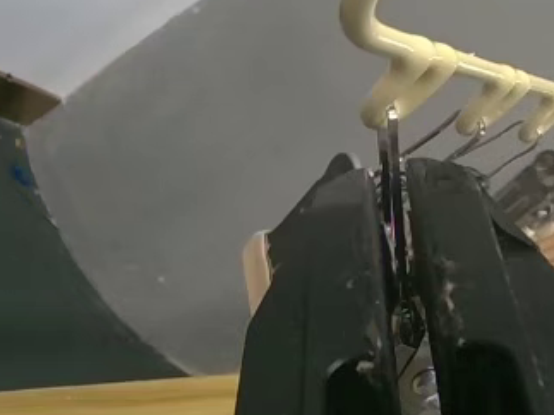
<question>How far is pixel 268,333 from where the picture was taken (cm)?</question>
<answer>7.0 cm</answer>
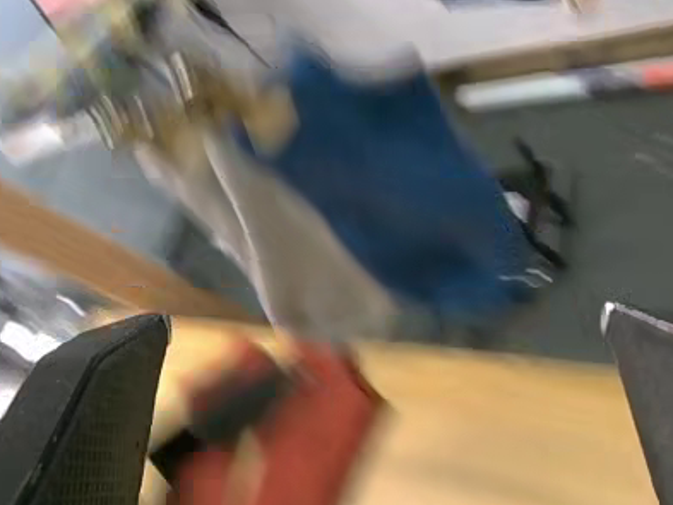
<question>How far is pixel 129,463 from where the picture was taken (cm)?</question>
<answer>8.7 cm</answer>
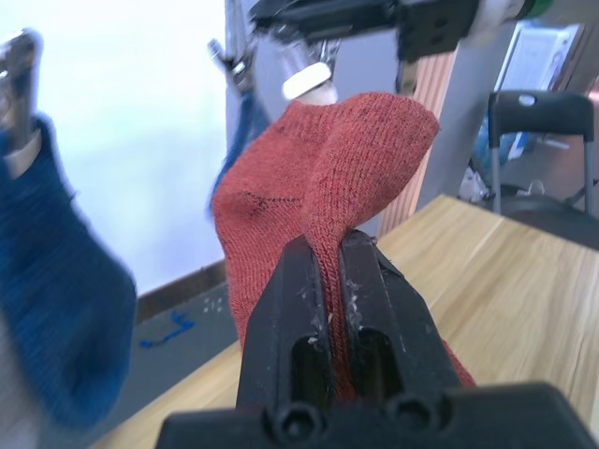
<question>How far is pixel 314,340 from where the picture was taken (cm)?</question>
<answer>6.2 cm</answer>
